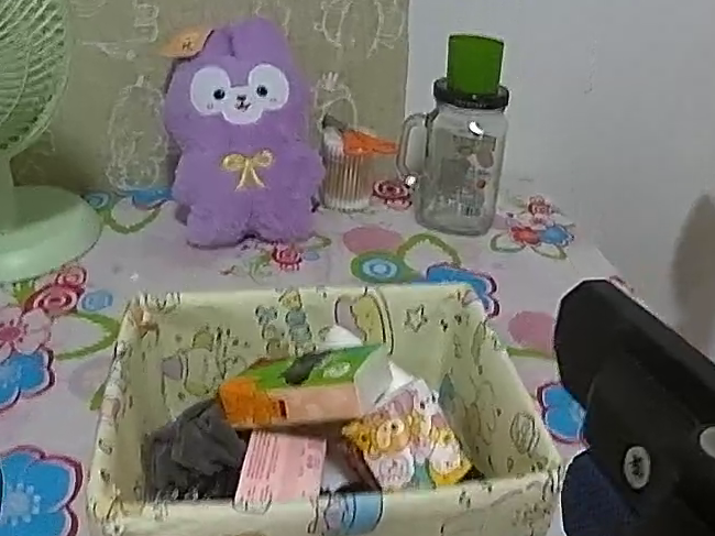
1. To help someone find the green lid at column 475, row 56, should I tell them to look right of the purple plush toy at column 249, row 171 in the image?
yes
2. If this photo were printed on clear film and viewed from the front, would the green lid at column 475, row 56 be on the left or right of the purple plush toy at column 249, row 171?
right
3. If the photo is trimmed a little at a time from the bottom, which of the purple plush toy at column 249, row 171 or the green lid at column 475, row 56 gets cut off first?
the purple plush toy
